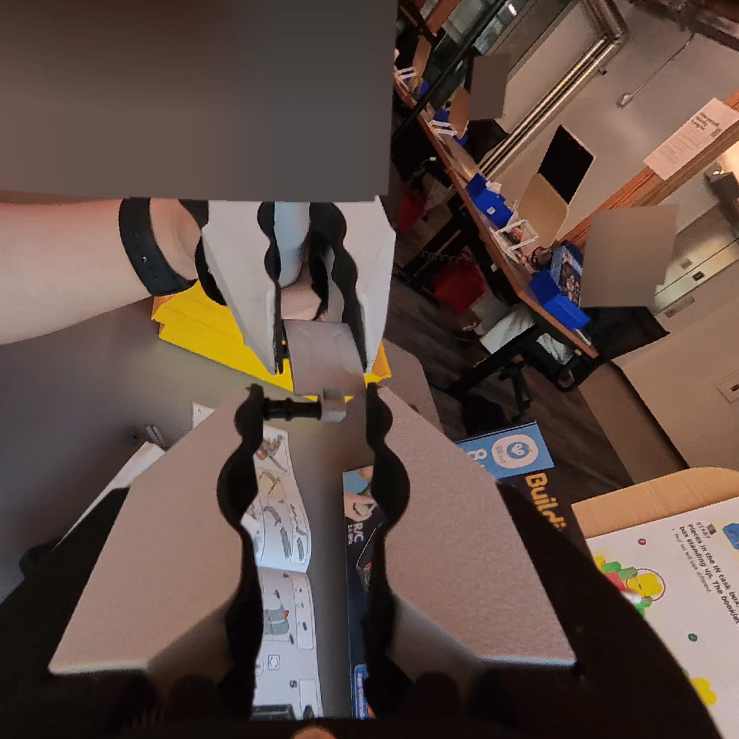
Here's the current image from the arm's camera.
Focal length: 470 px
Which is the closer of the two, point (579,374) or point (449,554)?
point (449,554)
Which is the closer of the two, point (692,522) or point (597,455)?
point (692,522)
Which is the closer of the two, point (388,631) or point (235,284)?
point (388,631)
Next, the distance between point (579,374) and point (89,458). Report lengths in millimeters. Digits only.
3188
